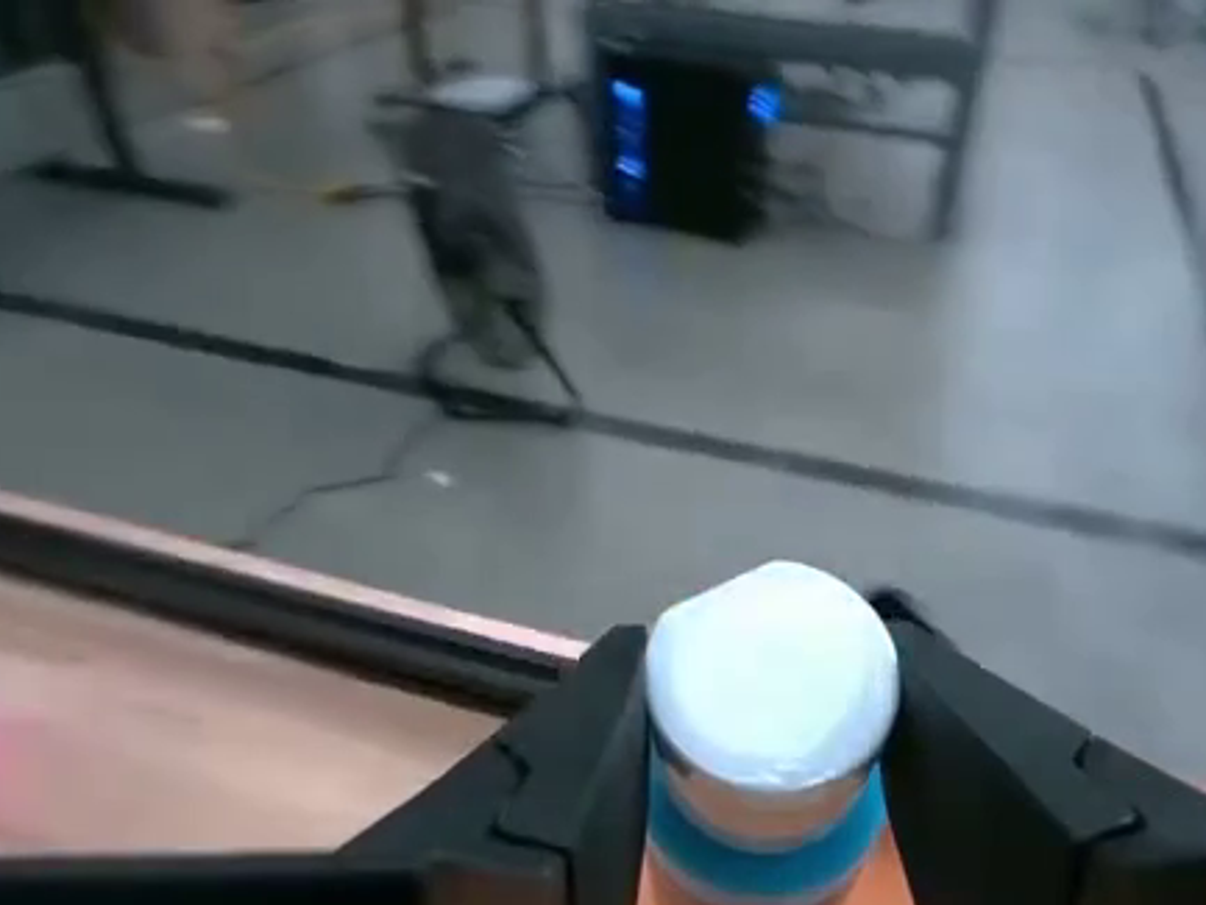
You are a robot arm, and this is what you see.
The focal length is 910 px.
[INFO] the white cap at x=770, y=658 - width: 3 cm
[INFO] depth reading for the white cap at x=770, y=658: 9 cm
